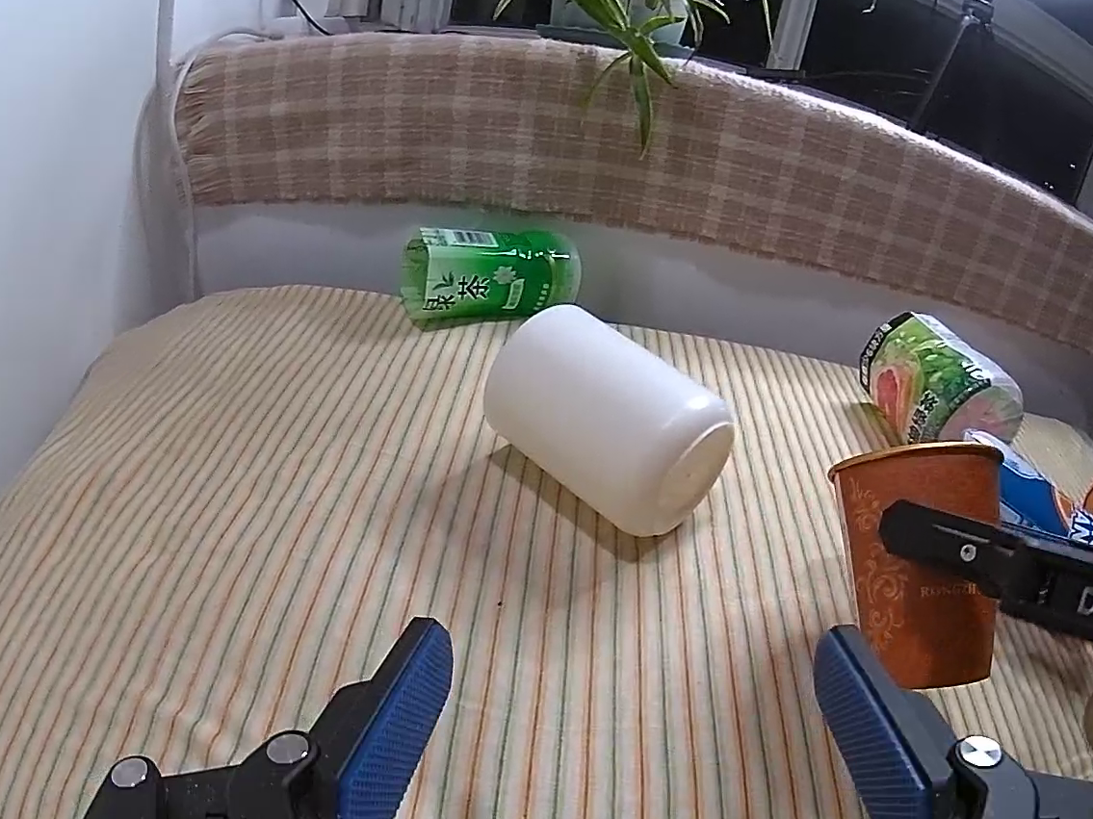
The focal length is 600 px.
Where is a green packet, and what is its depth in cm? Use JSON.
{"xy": [460, 274], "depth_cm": 35.3}
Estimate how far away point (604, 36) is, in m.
0.39
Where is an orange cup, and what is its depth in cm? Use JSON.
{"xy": [925, 622], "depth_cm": 17.9}
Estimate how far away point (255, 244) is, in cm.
39.6
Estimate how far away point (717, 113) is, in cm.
35.9
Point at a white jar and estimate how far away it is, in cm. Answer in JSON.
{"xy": [632, 435], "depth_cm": 22.8}
